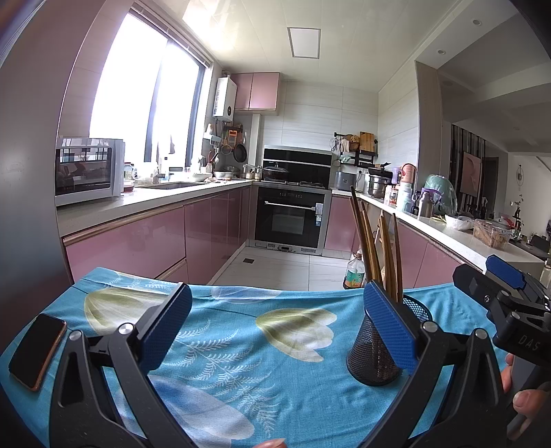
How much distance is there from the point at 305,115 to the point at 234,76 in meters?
1.130

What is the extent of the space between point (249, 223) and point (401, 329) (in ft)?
7.965

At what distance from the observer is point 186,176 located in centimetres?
170.8

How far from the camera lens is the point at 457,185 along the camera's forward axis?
2.474 metres

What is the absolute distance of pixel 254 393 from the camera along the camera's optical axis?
0.586 feet

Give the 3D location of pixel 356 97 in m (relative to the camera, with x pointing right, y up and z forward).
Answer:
(1.089, 1.729, 2.416)

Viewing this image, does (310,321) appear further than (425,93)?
No

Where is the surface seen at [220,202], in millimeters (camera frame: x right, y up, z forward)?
(-430, 153, 1566)

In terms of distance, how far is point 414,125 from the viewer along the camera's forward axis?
143.2cm

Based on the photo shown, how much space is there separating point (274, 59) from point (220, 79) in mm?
688

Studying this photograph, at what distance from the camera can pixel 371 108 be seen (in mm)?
2421

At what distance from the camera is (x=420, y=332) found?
0.199 ft

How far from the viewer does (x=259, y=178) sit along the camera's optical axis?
2.656m

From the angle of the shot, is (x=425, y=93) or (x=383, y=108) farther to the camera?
(x=383, y=108)

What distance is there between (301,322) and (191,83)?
98.63 inches

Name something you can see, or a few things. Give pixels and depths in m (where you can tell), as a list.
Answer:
- dark phone (37, 349)
- pale countertop (145, 203): 0.732 m
- turquoise cloth (276, 358): 0.236 m

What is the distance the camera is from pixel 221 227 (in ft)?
5.422

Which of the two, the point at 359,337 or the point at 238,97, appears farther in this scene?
the point at 238,97
